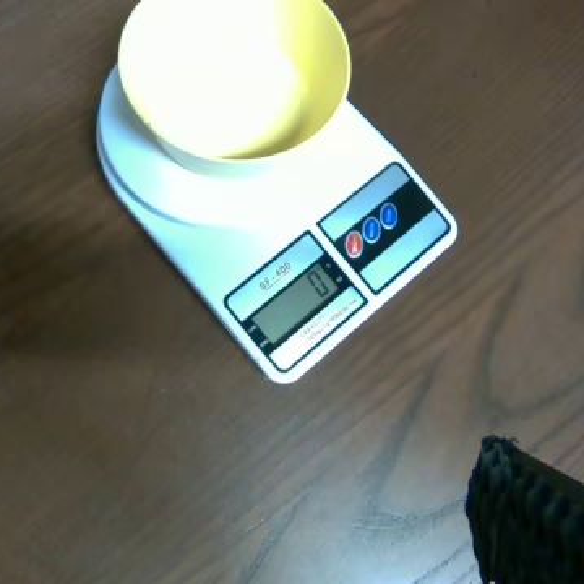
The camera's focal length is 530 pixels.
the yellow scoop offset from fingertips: 5 mm right, 55 mm up and 271 mm forward
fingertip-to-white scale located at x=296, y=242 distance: 228 mm
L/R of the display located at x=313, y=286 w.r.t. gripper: right
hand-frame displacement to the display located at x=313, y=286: 51 mm right, 60 mm down and 207 mm forward
